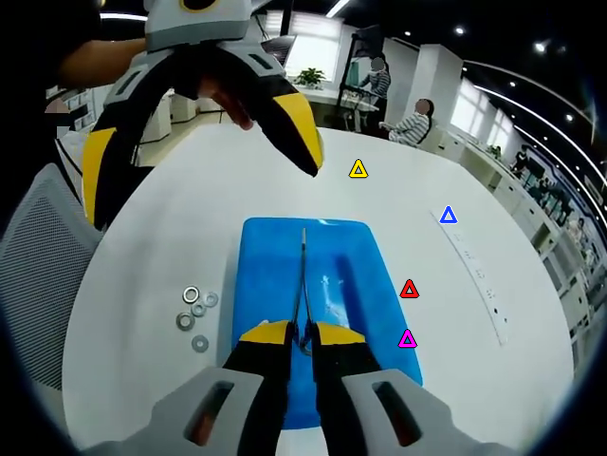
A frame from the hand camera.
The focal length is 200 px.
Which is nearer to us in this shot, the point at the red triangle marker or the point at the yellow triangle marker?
point at the red triangle marker
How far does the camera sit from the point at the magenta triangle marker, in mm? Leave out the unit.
115
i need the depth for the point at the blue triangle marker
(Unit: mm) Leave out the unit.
351
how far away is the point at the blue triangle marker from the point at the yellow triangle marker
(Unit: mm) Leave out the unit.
226
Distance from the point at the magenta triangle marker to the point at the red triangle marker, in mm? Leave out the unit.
108
